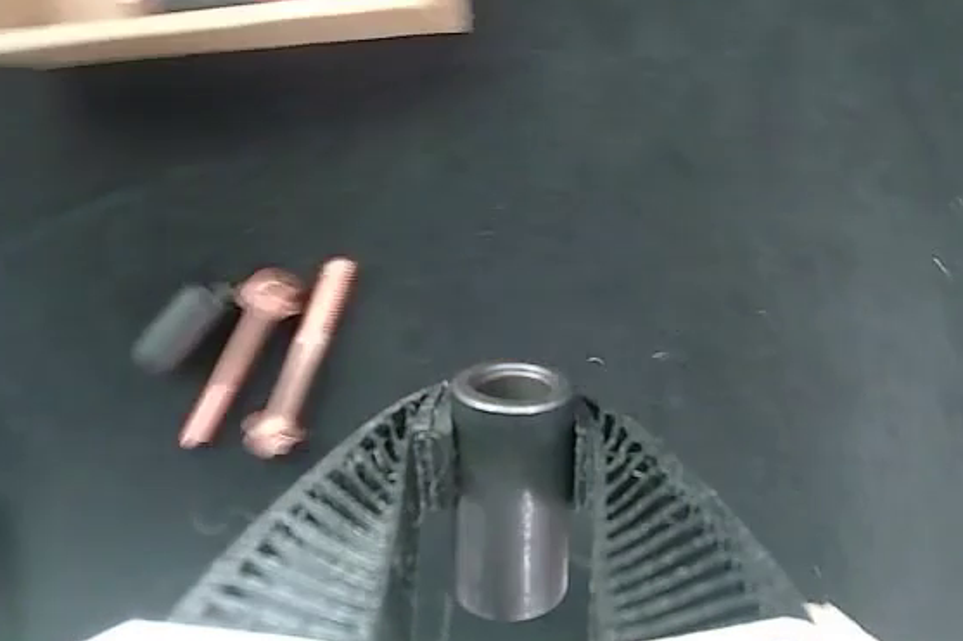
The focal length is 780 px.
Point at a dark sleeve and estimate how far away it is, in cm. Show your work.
Position in the image: (510, 510)
Endpoints: (513, 363), (520, 620)
Span in the image = sqrt((520 - 513)^2 + (620 - 363)^2) = 257 px
Physical span ≈ 4.4 cm
Depth = focal length * physical span / span in the image = 780 * 4.4 / 257 = 13.4 cm
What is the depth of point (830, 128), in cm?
25.2
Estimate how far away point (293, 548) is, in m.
0.09
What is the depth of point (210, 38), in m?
0.25
